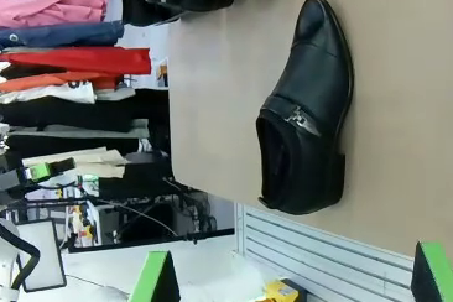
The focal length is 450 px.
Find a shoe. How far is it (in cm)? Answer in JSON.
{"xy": [305, 112], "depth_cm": 52.6}
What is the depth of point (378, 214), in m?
0.521
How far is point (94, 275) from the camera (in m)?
1.123
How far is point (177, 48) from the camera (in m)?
1.043
